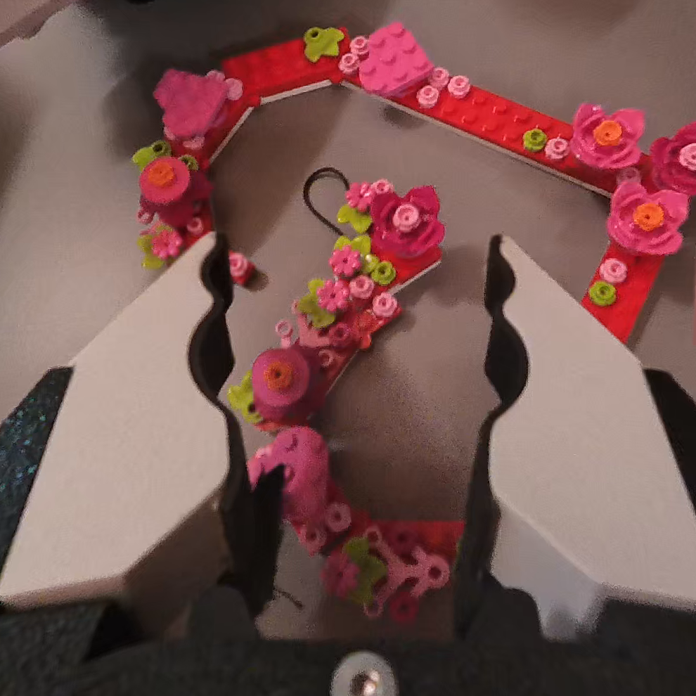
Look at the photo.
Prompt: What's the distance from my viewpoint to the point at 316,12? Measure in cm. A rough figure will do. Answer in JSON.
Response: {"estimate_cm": 22}

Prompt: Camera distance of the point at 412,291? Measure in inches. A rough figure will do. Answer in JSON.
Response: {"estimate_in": 7}

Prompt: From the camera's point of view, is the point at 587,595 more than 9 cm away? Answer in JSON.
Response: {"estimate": false}

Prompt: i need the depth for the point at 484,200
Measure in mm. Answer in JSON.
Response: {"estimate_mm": 190}

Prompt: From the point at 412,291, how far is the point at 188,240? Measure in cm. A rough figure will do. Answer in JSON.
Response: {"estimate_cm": 8}

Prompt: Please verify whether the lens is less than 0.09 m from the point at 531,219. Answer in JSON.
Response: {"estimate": false}

